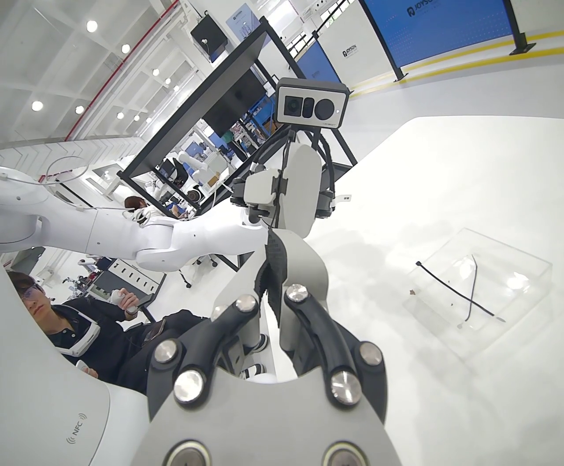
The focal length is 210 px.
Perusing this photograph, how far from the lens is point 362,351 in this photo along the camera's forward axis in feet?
0.216

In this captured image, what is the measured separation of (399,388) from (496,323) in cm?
11.9

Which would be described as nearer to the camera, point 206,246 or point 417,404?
point 417,404

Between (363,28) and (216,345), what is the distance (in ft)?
11.306

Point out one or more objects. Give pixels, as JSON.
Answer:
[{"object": "clear shallow tray", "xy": [529, 264]}]

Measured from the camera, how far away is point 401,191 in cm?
40.6

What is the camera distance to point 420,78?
1993 millimetres

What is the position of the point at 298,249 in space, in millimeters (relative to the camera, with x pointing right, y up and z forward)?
(10, -7, 92)

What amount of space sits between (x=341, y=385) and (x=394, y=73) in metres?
3.224

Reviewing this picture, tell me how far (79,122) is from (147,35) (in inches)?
75.91

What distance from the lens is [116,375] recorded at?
0.889 metres

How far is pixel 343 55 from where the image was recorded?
2.898 m

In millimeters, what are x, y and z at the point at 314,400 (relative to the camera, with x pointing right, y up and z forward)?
(11, -43, 55)

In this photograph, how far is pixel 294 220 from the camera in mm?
146

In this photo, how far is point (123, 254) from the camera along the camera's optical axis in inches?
15.13

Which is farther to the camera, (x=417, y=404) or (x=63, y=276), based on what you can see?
(x=63, y=276)

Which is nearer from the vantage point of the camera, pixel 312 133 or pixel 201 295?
pixel 312 133

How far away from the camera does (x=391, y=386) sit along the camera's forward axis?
8.86 inches
